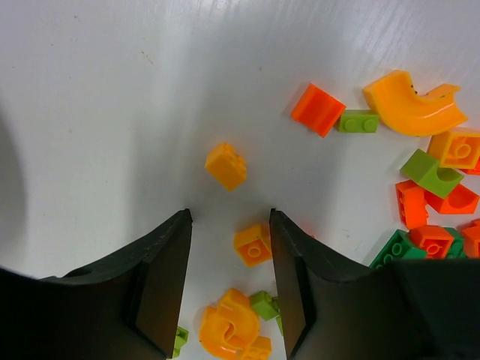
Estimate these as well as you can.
If a finger tracing straight across the picture must touch the small orange brick at column 317, row 110 before the green brick at column 422, row 168, does it start from the left or right?

left

If the gripper ignored the item closer to the image's top edge, which of the green brick at column 422, row 168 or the small orange brick at column 317, row 110 would it pick?

the green brick

Scanning the photo from the right edge inward, does the tiny orange plastic brick at column 226, row 165 show up later than the small orange brick at column 317, row 110?

yes

Moving the green brick at column 422, row 168 away from the photo's centre by pushing: which side is the pusher on, left or right?

left

